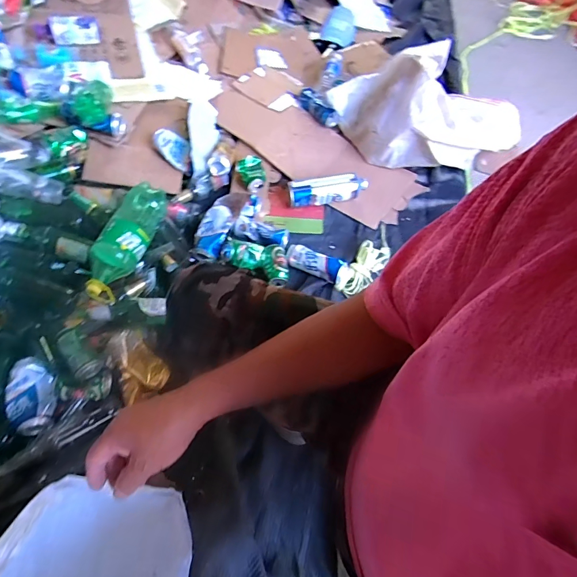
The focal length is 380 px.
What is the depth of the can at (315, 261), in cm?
106.8
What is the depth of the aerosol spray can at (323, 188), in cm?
119.0
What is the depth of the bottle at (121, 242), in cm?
96.1
